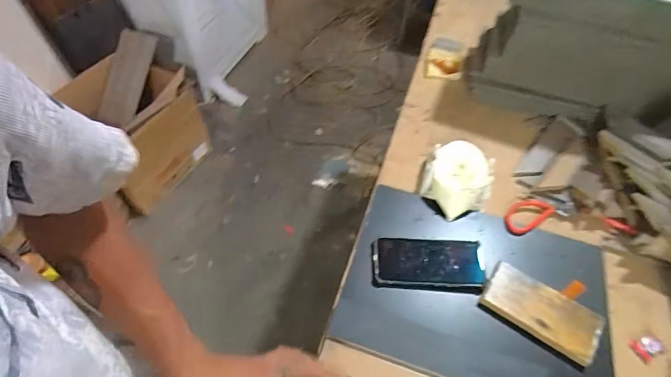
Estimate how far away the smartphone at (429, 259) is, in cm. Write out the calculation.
Opposite edges: (372, 259), (483, 264)
Physical size across the line of sight ≈ 17.1 cm
Size in pixels = sqrt((483 - 372)^2 + (264 - 259)^2) = 111 px
Focal length ≈ 390 px
Distance from the camera = focal length * physical size / size in pixels = 390 * 17.1 / 111 = 60.1 cm
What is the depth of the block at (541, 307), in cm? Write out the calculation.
Opposite edges: (488, 281), (599, 345)
Physical size across the line of sight ≈ 18.2 cm
Size in pixels = sqrt((599 - 488)^2 + (345 - 281)^2) = 128 px
Distance from the camera = focal length * physical size / size in pixels = 390 * 18.2 / 128 = 55.5 cm
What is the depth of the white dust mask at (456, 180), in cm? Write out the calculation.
Opposite edges: (454, 140), (454, 220)
Physical size across the line of sight ≈ 13.9 cm
Size in pixels = 220 - 140 = 80 px
Distance from the camera = focal length * physical size / size in pixels = 390 * 13.9 / 80 = 67.8 cm
